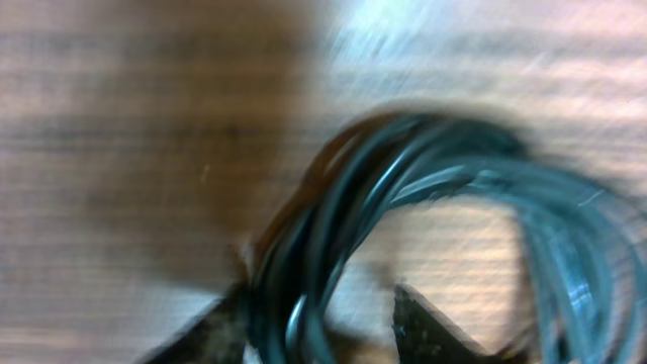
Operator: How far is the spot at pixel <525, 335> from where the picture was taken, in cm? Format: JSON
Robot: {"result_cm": 11.9}
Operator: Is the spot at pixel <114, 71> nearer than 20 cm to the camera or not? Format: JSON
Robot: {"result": true}
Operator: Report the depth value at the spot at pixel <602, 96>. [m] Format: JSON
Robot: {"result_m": 0.091}
